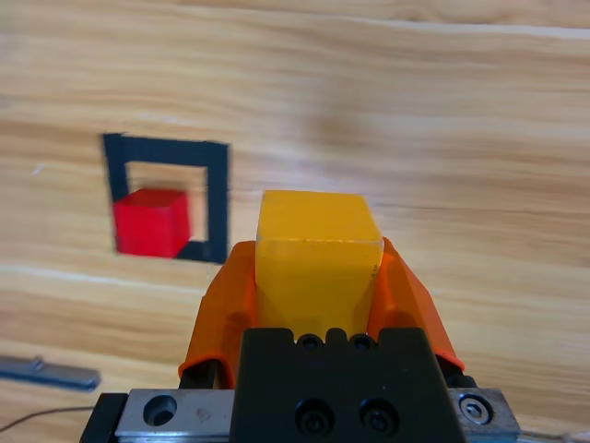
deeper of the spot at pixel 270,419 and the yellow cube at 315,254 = yellow cube at 315,254
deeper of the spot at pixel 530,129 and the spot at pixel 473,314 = spot at pixel 473,314
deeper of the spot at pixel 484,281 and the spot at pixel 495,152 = spot at pixel 484,281
